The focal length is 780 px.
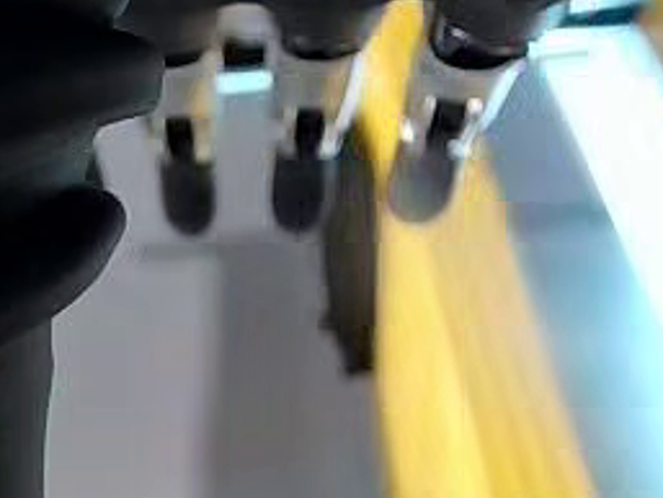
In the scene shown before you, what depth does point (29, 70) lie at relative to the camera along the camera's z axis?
0.058m

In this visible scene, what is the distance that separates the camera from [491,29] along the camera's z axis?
0.138 meters

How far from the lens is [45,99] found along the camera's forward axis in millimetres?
59

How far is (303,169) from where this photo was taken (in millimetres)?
186

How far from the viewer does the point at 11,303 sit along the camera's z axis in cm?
6.2

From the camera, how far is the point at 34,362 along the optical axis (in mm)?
73
